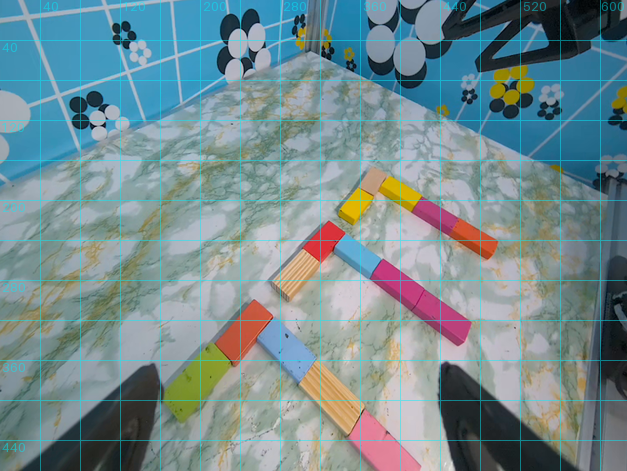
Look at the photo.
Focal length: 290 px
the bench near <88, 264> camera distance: 34.0cm
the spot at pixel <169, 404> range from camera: 26.7cm
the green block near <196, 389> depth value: 27.7cm
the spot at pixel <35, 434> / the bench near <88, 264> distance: 16.1cm
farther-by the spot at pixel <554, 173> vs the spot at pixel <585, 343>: 19.9cm
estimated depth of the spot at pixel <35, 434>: 25.1cm
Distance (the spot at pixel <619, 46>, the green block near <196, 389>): 78.1cm
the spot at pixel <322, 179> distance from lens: 48.4cm
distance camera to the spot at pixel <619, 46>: 50.0cm
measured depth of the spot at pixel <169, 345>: 30.8cm
